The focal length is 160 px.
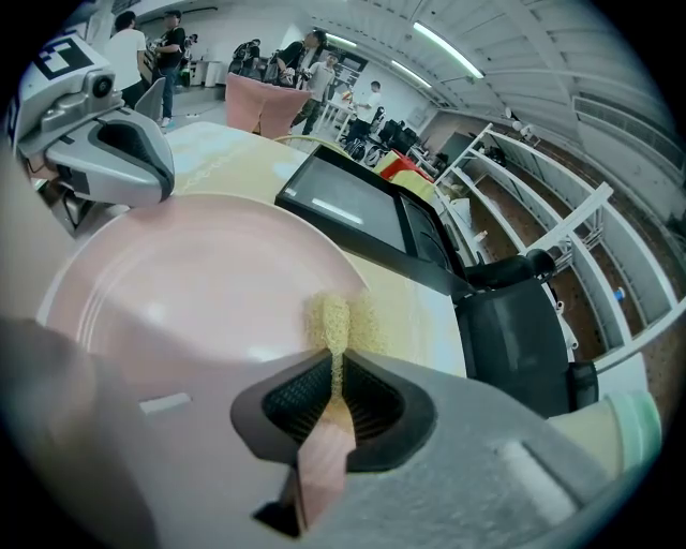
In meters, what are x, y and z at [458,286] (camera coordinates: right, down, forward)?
(0.197, 0.027, 0.231)

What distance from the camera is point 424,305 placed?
214 millimetres

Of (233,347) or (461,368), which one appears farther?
(461,368)

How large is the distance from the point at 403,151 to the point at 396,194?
4.54 m

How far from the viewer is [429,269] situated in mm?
206

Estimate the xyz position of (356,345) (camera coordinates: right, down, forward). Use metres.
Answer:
(0.013, 0.054, 0.109)

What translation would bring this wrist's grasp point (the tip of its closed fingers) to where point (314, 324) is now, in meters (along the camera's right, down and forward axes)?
(-0.012, -0.010, 0.018)

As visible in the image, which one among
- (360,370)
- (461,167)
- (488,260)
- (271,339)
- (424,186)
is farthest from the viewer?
(461,167)

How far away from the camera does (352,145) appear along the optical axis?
2437mm

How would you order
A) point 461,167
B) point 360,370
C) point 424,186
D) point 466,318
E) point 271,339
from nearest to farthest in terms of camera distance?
point 360,370 < point 271,339 < point 466,318 < point 424,186 < point 461,167

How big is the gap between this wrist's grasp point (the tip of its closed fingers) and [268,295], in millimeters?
60

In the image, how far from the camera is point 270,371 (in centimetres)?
9.7

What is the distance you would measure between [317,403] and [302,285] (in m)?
0.09

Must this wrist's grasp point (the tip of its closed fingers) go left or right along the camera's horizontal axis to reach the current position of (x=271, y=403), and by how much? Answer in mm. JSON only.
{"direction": "left", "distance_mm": 20}

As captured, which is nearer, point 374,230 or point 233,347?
point 233,347

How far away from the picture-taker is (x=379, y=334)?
0.11 m

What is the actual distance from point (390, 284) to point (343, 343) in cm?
11.9

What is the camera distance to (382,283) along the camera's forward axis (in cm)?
19.6

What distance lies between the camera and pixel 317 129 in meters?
2.90

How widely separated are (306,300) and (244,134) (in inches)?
14.31

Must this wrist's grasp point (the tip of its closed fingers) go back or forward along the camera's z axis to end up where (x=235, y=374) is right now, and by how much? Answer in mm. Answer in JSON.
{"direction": "back", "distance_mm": 21}

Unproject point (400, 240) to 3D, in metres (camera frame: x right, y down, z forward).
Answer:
(0.102, -0.048, 0.254)

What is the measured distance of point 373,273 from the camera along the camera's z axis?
0.648ft

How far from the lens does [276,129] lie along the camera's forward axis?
3.464ft

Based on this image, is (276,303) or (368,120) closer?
(276,303)

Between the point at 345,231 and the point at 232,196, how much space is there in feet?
0.37

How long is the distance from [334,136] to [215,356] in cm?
446.3
